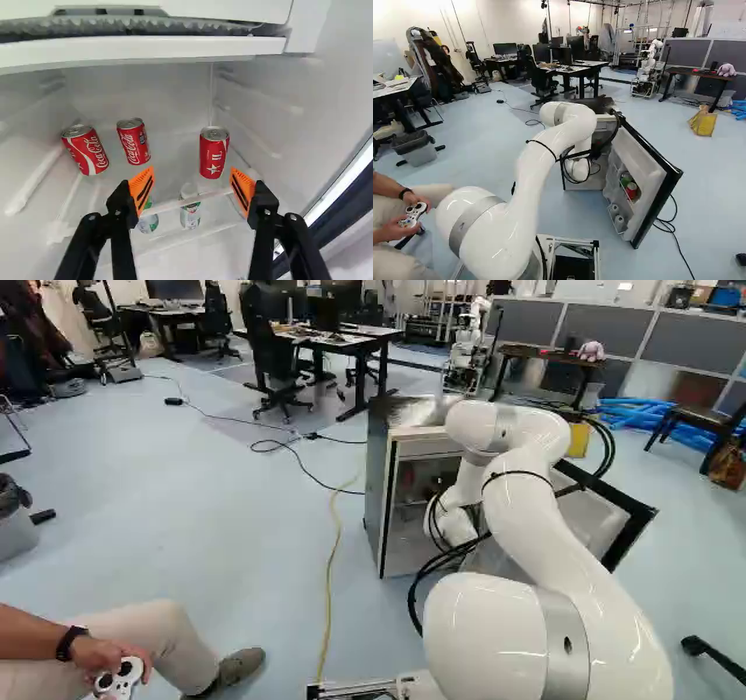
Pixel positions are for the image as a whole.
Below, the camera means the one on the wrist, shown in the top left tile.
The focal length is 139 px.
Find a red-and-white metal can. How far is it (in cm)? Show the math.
Position in the image: (85, 150)
Endpoints: (73, 125), (96, 174)
Apparent span = √((96 - 73)² + (174 - 125)²) = 54 px
Physical span ≈ 11.2 cm
Depth = focal length · physical span / apparent span = 139 · 11.2 / 54 = 28.8 cm
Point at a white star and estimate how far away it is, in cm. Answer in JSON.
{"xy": [213, 168], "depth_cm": 28.4}
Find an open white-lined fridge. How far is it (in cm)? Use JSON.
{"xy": [163, 87], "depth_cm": 40.1}
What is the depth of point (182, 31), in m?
0.129
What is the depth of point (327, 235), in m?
0.194
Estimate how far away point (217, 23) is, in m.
0.130
